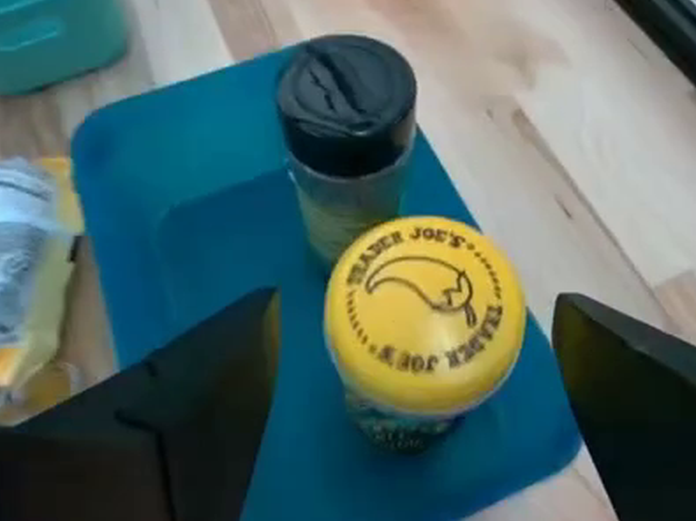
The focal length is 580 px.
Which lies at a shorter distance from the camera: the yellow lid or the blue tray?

The yellow lid

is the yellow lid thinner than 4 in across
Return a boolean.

True

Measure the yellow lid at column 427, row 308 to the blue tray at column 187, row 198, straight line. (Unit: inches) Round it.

7 in

